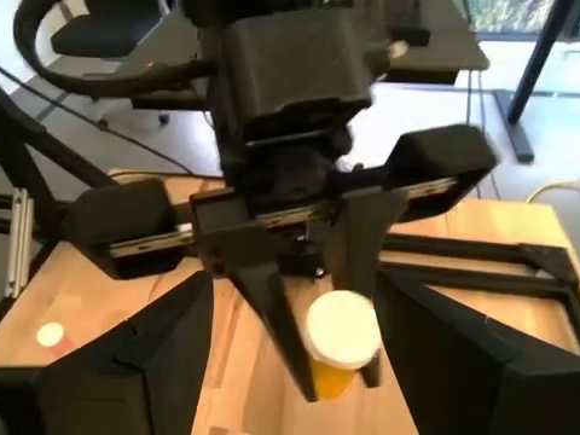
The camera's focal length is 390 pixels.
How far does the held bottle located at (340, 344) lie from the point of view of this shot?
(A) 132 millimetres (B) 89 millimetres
A
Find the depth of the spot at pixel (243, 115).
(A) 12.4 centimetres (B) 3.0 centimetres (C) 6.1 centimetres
A
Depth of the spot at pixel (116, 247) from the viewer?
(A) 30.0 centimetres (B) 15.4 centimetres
B
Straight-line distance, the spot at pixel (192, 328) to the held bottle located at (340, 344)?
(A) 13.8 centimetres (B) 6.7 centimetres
B
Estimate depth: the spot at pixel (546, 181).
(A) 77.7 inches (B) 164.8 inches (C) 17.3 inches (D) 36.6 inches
A
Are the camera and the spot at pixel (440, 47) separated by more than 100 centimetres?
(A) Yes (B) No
B
